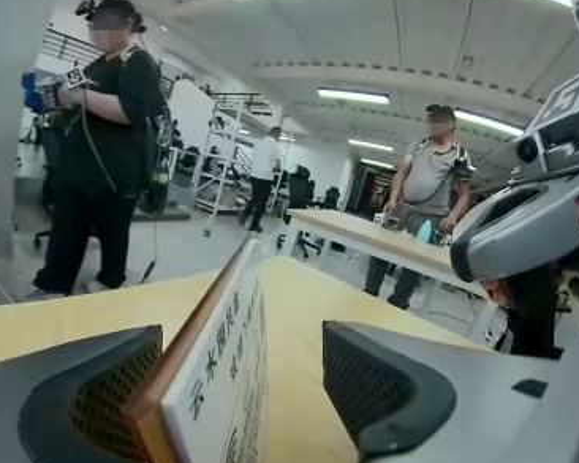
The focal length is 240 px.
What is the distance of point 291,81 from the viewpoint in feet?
13.151

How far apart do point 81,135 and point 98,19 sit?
51.1cm

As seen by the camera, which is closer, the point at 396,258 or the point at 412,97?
the point at 396,258

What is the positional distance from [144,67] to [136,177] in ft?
1.546

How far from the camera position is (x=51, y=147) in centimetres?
121.2

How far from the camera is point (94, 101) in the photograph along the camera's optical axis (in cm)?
61.3

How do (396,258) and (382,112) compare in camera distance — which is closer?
(396,258)

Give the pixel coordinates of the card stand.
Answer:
(222, 408)

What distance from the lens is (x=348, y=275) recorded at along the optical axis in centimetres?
288.3

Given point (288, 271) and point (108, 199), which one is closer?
point (288, 271)

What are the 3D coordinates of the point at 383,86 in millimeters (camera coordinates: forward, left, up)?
(3306, -1531, 2198)

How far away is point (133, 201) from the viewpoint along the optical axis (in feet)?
3.125

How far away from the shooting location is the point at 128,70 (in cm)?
66.3

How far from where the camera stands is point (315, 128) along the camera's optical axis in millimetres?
5523

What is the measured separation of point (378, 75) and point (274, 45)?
5.279ft

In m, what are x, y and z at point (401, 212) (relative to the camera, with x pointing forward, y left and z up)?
(1.857, -0.881, 0.140)

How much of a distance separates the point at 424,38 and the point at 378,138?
10.538 feet

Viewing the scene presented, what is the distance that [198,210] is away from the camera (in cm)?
374.6
